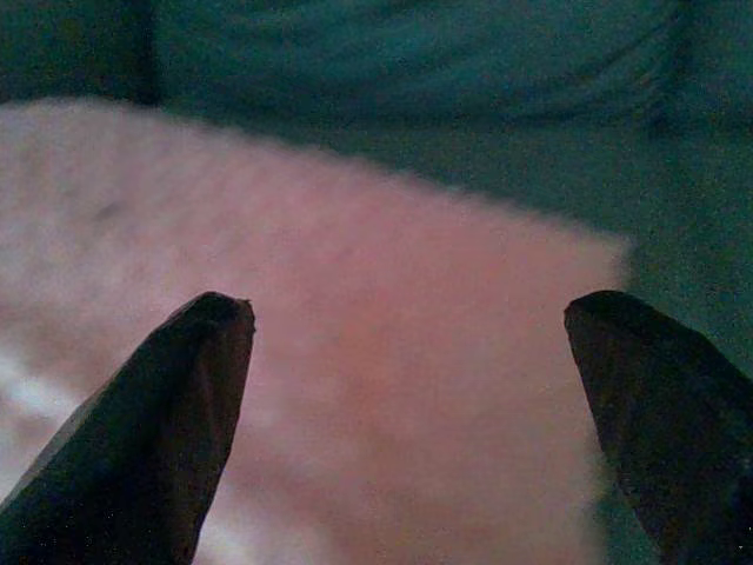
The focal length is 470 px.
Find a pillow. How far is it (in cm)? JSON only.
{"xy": [327, 59], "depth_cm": 38.0}
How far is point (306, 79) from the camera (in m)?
0.392
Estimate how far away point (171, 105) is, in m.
0.444
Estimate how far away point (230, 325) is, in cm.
8.4
